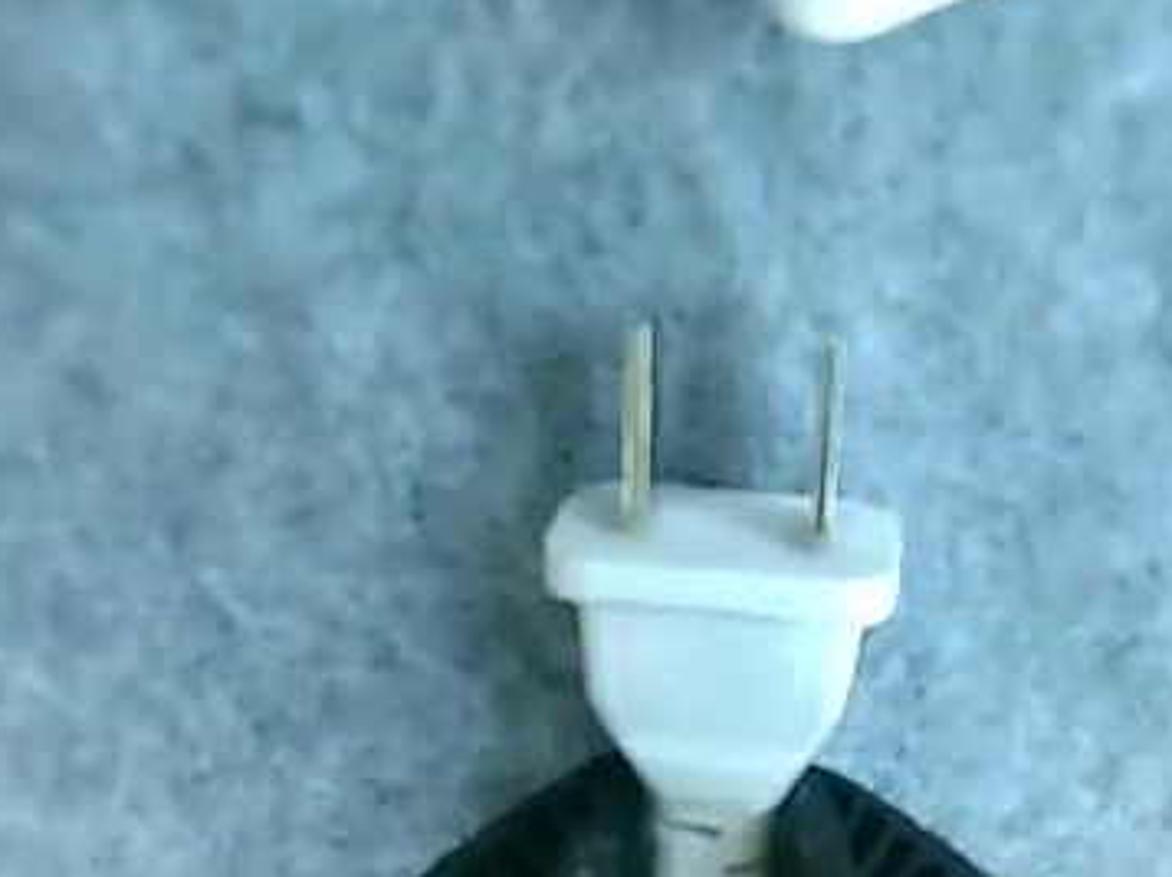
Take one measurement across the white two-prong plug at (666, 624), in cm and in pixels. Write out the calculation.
Actual size ≈ 2.1 cm
Edge pixels: (550, 579), (847, 695)
Size in pixels = √((847 - 550)² + (695 - 579)²) = 319 px
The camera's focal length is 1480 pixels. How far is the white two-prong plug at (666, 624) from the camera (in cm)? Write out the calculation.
Depth = focal length · actual size / size in pixels = 1480 · 2.1 / 319 = 9.7 cm
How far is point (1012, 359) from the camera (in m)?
0.104
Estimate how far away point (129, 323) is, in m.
0.099
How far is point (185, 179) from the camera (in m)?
0.096
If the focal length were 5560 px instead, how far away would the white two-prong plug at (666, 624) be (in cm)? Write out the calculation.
Depth = focal length · actual size / size in pixels = 5560 · 2.1 / 319 = 36.6 cm
